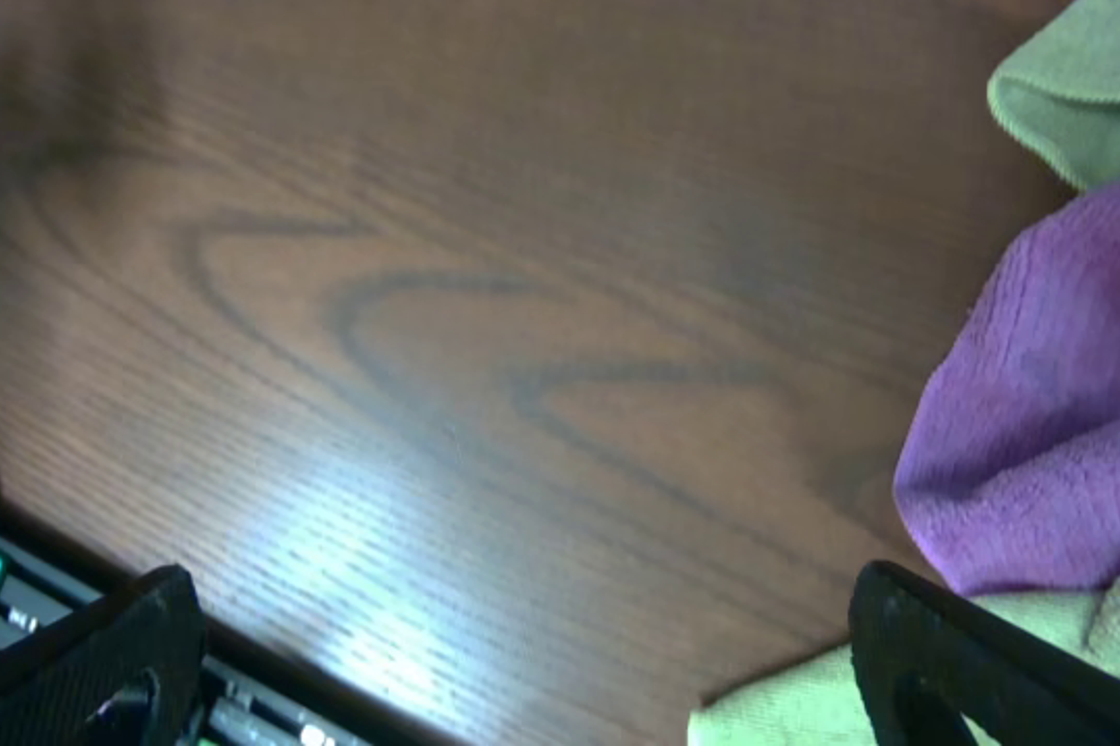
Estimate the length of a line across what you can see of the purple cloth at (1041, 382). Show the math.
Physical span ~ 13.6 cm
Endpoints: (1041, 223), (1041, 587)
Span in the image = 587 - 223 = 364 px
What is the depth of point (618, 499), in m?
0.293
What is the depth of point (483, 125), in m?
0.324
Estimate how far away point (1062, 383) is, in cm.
25.6
